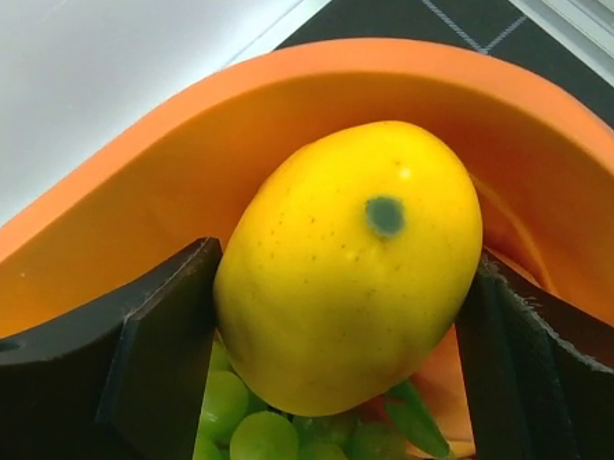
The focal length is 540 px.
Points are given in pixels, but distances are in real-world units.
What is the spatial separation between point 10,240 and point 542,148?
4.62 inches

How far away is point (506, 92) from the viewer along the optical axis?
0.101 m

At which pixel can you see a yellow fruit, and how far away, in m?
[359,208], 0.096 m

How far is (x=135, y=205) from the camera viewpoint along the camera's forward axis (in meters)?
0.133

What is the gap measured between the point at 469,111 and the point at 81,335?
84 mm

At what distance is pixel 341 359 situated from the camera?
0.106 metres

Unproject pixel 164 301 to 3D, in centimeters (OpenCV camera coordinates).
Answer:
(-2.6, 1.3, 10.3)

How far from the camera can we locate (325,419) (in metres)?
0.156

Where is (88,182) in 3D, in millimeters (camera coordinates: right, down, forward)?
(-48, -11, 123)

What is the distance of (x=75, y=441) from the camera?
7.2cm

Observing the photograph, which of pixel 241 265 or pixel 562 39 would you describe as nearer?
pixel 241 265

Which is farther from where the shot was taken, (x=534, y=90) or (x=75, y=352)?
(x=534, y=90)

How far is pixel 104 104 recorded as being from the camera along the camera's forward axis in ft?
1.003

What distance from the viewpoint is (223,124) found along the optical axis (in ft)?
0.406

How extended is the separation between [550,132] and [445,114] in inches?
0.93

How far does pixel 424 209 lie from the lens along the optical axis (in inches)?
3.85

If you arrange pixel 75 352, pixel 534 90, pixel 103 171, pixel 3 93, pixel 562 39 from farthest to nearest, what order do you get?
pixel 562 39 → pixel 3 93 → pixel 103 171 → pixel 534 90 → pixel 75 352

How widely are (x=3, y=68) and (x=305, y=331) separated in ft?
0.737
